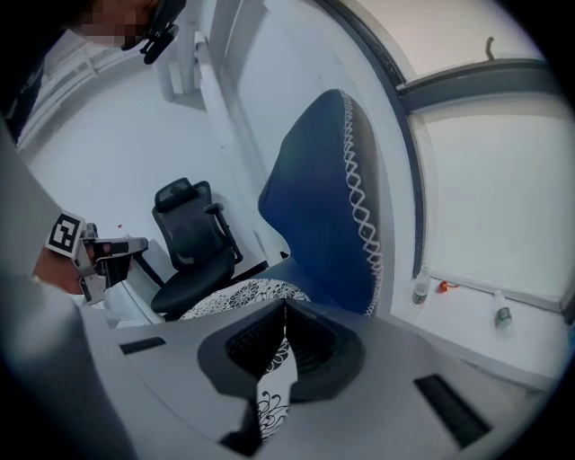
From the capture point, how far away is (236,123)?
2.581 ft

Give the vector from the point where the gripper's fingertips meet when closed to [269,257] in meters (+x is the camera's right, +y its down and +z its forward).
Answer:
(-0.117, 0.108, 0.772)

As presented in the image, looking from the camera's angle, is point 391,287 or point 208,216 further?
point 208,216

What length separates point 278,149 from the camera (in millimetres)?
638

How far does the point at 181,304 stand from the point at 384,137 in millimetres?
950

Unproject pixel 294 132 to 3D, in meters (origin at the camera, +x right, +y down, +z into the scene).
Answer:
(0.013, -0.211, 0.247)

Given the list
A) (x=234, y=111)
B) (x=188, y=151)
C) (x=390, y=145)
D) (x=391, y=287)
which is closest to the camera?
(x=390, y=145)

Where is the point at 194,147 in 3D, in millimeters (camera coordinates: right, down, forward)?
(-782, -714, 898)

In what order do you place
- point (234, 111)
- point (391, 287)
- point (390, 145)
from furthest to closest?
point (234, 111) > point (391, 287) > point (390, 145)

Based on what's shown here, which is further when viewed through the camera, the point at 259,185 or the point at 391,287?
the point at 259,185

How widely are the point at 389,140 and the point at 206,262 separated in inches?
41.91

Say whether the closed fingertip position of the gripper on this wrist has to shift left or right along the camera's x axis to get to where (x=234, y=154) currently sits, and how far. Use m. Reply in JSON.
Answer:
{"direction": "left", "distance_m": 0.286}

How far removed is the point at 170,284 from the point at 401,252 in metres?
1.105

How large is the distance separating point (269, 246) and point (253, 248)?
0.473 m

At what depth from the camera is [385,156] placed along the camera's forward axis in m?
0.276

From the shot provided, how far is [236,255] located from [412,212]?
2.996 ft

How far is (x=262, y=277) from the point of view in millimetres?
445

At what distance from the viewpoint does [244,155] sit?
0.768 m

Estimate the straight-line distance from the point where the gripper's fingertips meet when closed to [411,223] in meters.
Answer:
0.537

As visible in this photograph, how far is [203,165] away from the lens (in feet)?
3.151

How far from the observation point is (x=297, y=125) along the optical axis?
229 mm

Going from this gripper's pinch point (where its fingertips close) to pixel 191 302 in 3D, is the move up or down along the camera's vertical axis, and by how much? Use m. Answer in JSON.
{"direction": "down", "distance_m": 0.252}

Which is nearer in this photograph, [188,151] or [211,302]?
[211,302]

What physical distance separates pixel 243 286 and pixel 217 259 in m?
0.479

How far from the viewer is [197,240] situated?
88.0 centimetres

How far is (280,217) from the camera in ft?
1.241

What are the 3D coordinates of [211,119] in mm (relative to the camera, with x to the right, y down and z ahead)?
(-521, -778, 694)
